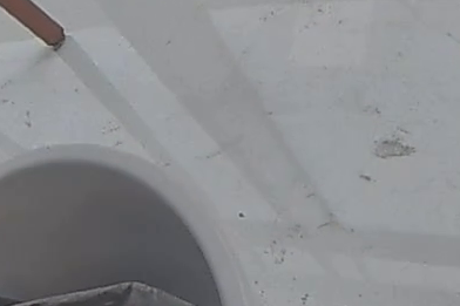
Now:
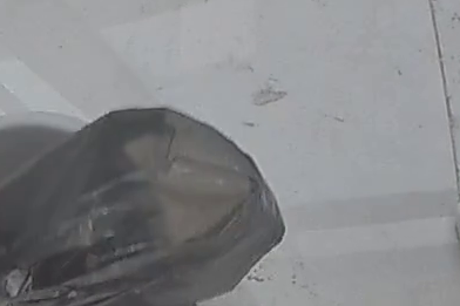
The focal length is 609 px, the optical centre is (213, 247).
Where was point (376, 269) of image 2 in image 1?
out of view
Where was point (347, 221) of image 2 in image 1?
out of view
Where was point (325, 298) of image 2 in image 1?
out of view
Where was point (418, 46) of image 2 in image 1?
out of view
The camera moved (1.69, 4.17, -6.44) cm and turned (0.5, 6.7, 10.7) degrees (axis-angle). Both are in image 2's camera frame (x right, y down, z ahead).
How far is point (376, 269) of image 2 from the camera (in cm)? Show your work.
In image 1: out of view, so can't triangulate
Depth ≈ 47.9 cm
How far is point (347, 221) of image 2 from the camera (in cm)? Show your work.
In image 1: out of view, so can't triangulate
Depth ≈ 49.8 cm
